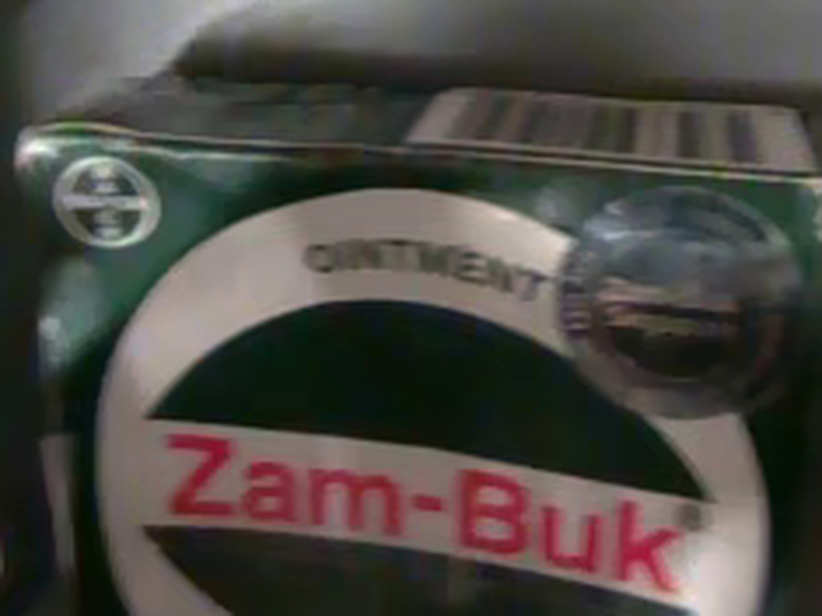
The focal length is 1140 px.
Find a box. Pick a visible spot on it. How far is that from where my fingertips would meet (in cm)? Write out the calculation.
Where the fingertips would meet: pixel (474, 552), depth ≈ 9.5 cm
Box: pixel (442, 327), depth ≈ 9.1 cm
Ahead = object depth - fingertip depth = 9.1 - 9.5 = -0.4 cm
Right of the fingertips ≈ -0.3 cm
Down from the fingertips ≈ -2.0 cm
Distance = sqrt(ahead^2 + right^2 + down^2) = sqrt((-0.4)^2 + (-0.3)^2 + (-2.0)^2) = 2.1 cm
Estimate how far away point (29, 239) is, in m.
0.096
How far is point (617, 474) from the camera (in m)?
0.091
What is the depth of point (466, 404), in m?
0.092
